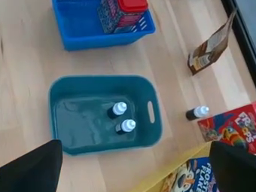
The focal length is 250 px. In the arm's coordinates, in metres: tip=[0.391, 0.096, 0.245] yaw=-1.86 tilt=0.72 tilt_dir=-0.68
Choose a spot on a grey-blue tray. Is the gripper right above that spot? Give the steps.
Grey-blue tray: at (73, 145)
Spot straight below the gripper: (65, 173)
Error right in the image ≈ 0.009 m
Error up in the image ≈ 0.040 m
Image right, in the arm's axes = (cos(yaw), sin(yaw)) = (cos(-1.86), sin(-1.86)) = (-0.285, -0.958)
Image up, in the arm's axes = (-sin(yaw), cos(yaw)) = (0.958, -0.285)
Move = error right × image right + error up × image up = 0.009 × (-0.285, -0.958) + 0.040 × (0.958, -0.285) = (0.036, -0.020) m
Target = tip + move = (0.391, 0.096) + (0.036, -0.020) = (0.427, 0.076) m
Length of the move = √(0.036² + (-0.020)²) = 0.041 m
Lined up (within 0.02 m)? 0.041 ≥ 0.02, so no
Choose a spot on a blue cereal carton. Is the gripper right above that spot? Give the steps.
Blue cereal carton: at (190, 183)
Spot straight below the gripper: (65, 173)
Error right in the image ≈ 0.159 m
Error up in the image ≈ -0.013 m
Image right, in the arm's axes = (cos(yaw), sin(yaw)) = (cos(-1.86), sin(-1.86)) = (-0.285, -0.958)
Image up, in the arm's axes = (-sin(yaw), cos(yaw)) = (0.958, -0.285)
Move = error right × image right + error up × image up = 0.159 × (-0.285, -0.958) + (-0.013) × (0.958, -0.285) = (-0.058, -0.149) m
Target = tip + move = (0.391, 0.096) + (-0.058, -0.149) = (0.333, -0.053) m
Length of the move = √((-0.058)² + (-0.149)²) = 0.160 m
Lined up (within 0.02 m)? 0.160 ≥ 0.02, so no
